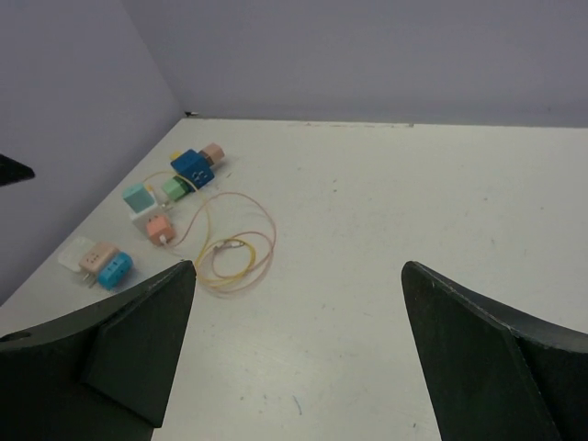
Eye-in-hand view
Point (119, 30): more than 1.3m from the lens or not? no
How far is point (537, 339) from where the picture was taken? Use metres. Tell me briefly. Seen from the camera, point (537, 339) lies at a depth of 0.068m.
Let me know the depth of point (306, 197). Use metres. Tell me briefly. The depth of point (306, 197) is 0.670m.
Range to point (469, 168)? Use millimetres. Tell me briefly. From the lens, point (469, 168) is about 606mm away.
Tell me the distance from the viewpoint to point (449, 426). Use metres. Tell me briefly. Point (449, 426) sits 0.102m from the camera.
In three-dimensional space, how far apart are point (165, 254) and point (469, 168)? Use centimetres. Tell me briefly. The segment joining point (165, 254) and point (469, 168) has a length of 56.1cm.
